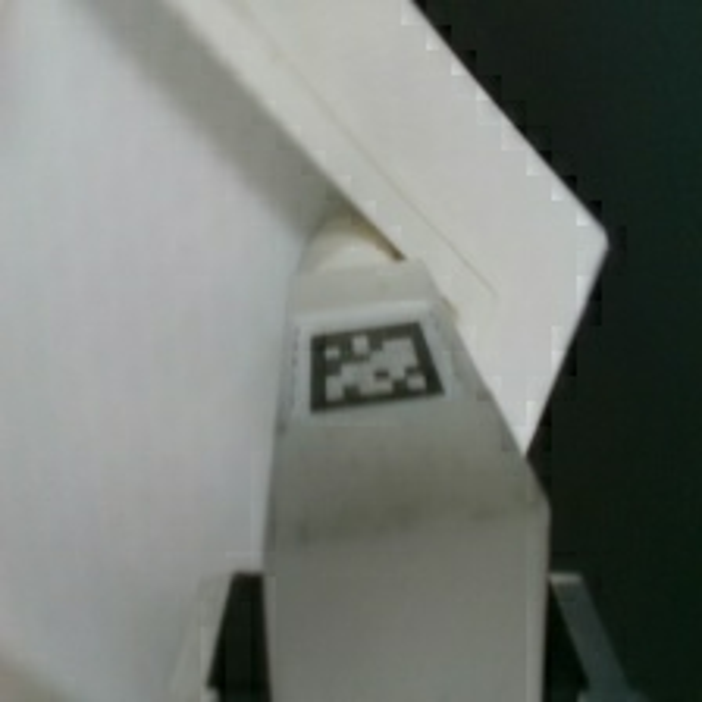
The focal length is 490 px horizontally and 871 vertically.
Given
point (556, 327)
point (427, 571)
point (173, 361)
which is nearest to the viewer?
point (427, 571)

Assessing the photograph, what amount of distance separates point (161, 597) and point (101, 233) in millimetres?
65

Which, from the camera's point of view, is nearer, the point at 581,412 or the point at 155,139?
the point at 155,139

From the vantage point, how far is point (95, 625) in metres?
0.157

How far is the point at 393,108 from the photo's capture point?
0.370ft

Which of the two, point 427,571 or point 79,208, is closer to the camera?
point 427,571

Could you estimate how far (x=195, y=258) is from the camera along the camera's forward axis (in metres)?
0.141

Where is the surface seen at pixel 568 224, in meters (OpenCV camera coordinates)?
(0.051, -0.017, 0.120)

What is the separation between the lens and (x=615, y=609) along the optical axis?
0.172 meters

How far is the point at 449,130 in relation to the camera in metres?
0.114

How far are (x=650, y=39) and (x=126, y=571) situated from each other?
17.9cm

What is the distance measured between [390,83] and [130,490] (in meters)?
0.103

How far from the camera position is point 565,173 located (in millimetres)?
146

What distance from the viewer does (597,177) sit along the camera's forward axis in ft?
0.482

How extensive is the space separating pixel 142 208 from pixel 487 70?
99 mm

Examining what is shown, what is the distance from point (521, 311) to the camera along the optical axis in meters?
0.122

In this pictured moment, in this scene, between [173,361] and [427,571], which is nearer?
[427,571]

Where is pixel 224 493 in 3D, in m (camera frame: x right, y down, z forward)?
(-0.041, 0.026, 0.153)

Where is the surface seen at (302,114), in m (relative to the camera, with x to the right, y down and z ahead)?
(-0.012, -0.029, 0.112)

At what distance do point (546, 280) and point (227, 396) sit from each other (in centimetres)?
9.1

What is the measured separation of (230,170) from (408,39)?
55 mm

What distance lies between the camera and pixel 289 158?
0.138 meters

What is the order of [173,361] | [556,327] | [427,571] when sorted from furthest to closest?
1. [173,361]
2. [556,327]
3. [427,571]
